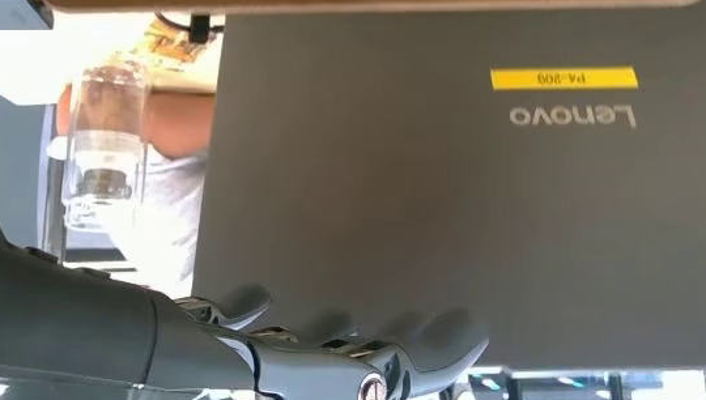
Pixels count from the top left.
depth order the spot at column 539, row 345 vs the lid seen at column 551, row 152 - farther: the lid seen at column 551, row 152
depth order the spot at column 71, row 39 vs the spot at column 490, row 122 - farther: the spot at column 71, row 39
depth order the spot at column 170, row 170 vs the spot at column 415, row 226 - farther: the spot at column 170, row 170
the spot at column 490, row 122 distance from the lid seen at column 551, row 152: 33 mm
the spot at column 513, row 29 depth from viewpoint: 314 mm
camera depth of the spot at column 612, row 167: 276 mm
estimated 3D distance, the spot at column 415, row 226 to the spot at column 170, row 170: 378 mm
